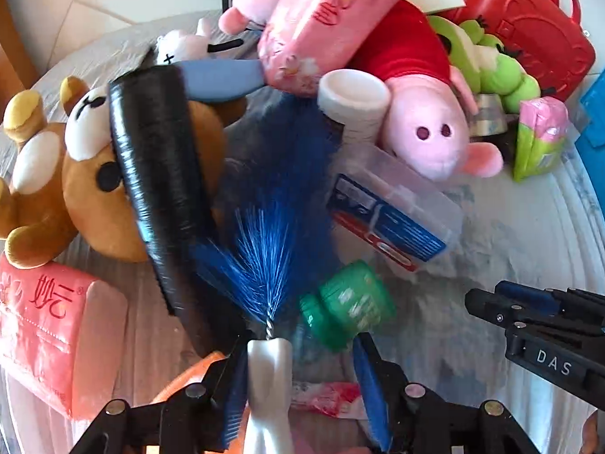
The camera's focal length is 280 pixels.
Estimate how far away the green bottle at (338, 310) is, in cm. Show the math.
Physical size ≈ 4.4 cm
Edges: (311, 328), (382, 283)
Apparent size = √((382 − 311)² + (328 − 283)²) = 84 px
Depth = focal length × physical size ÷ apparent size = 280 × 4.4 ÷ 84 = 14.7 cm
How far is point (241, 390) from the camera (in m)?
0.092
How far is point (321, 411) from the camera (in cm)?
15.4
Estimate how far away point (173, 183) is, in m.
0.096
